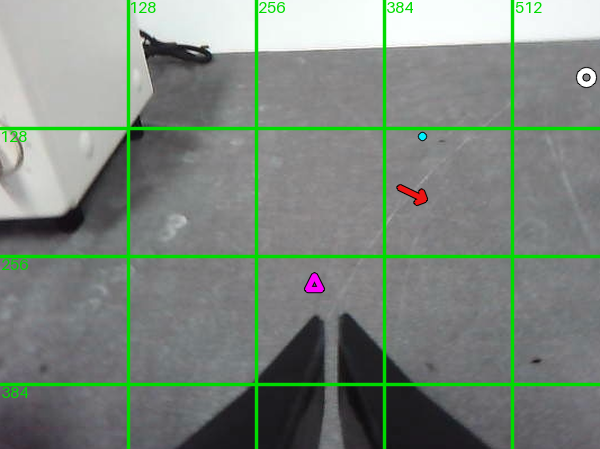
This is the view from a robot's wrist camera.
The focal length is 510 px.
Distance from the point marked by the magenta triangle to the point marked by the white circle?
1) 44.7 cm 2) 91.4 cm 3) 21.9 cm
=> 1
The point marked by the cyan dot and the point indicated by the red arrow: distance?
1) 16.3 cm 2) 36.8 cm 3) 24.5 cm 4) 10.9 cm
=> 4
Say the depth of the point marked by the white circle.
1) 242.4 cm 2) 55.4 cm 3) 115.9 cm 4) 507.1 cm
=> 2
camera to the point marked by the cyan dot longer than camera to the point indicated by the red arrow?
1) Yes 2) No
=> 1
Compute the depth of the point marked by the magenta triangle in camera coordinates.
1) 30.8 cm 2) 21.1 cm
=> 1
